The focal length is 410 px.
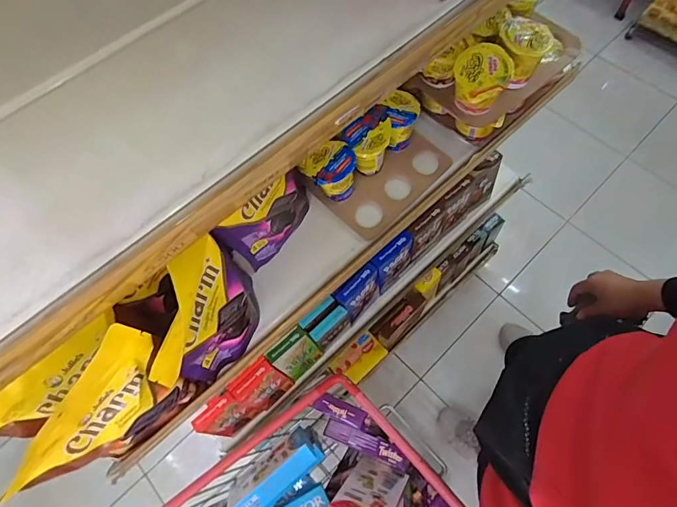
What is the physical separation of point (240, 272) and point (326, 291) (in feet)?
0.392

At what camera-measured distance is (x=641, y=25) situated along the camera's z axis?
1653mm

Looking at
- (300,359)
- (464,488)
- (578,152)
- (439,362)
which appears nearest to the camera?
(300,359)

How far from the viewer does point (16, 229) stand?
30.5 centimetres

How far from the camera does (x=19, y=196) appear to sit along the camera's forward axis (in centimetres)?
31.7

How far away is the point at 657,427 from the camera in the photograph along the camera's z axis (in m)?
0.237

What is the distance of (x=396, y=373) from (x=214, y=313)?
0.906 metres

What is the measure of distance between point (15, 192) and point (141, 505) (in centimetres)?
125.9

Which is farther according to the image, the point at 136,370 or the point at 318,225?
the point at 318,225

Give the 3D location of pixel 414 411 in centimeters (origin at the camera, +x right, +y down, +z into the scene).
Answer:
(23.3, 47.8, 122.8)

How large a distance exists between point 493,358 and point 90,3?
128.1 cm

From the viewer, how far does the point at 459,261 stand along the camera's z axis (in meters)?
1.127

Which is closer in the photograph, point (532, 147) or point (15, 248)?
point (15, 248)

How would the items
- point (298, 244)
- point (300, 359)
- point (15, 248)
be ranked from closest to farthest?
point (15, 248)
point (298, 244)
point (300, 359)

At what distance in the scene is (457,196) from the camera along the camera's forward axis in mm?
797

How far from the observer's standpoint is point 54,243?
30.0 centimetres

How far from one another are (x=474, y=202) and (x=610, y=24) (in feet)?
5.133

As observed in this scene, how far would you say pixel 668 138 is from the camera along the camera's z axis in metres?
1.503

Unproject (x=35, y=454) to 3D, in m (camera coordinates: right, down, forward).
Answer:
(-0.253, 0.169, 0.369)

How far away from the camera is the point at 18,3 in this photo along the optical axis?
1.417ft

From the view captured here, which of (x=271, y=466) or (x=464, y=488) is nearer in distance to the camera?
(x=271, y=466)

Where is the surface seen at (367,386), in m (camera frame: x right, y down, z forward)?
(0.090, 0.386, 1.189)

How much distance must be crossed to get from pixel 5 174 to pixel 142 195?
4.21 inches
